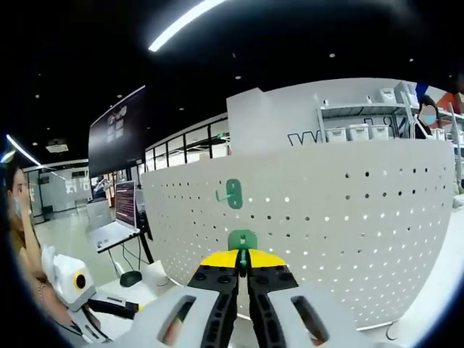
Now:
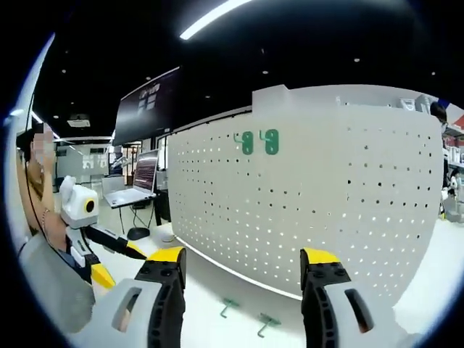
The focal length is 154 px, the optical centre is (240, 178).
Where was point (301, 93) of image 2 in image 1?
[278, 93]
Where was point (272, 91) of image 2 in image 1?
[246, 96]
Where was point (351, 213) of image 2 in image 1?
[363, 265]
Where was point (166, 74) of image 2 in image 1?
[132, 94]
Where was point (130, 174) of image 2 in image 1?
[113, 196]
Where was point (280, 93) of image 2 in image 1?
[256, 97]
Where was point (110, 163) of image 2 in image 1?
[93, 186]
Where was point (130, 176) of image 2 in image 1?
[113, 198]
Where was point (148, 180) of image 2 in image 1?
[129, 214]
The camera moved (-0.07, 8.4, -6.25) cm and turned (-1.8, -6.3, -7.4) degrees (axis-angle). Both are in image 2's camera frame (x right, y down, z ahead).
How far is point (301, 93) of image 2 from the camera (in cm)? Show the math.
Same point in image 1: (278, 93)
Lens distortion: too large to triangulate
Depth by eye ≈ 235.8 cm
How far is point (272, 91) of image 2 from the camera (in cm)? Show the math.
Same point in image 1: (246, 96)
Lens distortion: too large to triangulate
Depth by eye ≈ 266.1 cm
